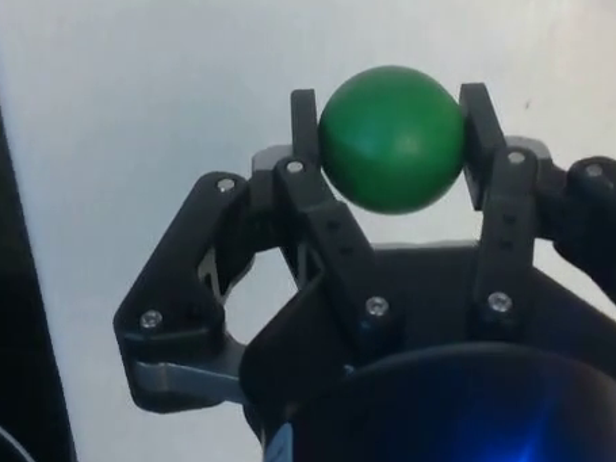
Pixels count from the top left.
In the actual world, the ball seen at (391, 138) is how far from pixel (12, 44), in m?
Answer: 0.314 m.
From where the camera stands, is pixel (171, 147) or the ball seen at (391, 138) closer?
Answer: The ball seen at (391, 138).
dist pixel (597, 87) to pixel (601, 118), in m?
Answer: 0.018 m.
